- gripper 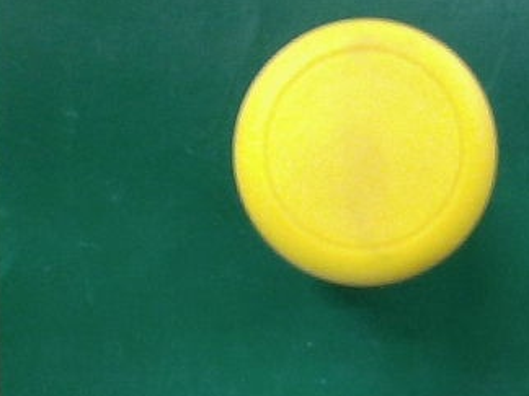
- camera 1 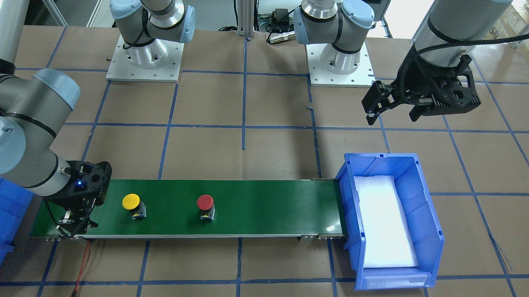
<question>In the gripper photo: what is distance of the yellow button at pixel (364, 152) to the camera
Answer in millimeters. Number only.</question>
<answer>137</answer>
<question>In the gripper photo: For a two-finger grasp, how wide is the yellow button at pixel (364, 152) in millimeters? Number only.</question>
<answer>49</answer>
